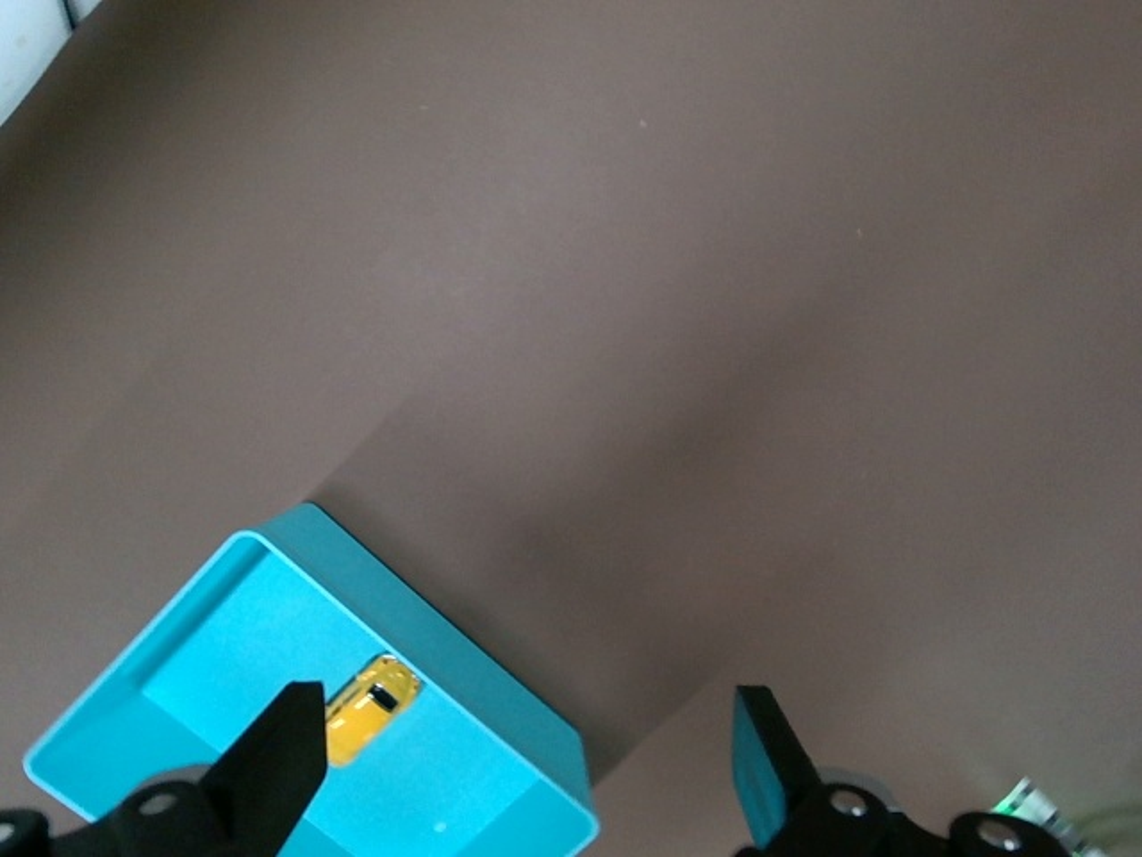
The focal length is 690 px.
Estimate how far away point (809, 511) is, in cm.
53.6
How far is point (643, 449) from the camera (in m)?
0.524
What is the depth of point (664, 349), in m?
0.509
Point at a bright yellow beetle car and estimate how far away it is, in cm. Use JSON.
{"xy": [379, 695], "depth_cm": 52.8}
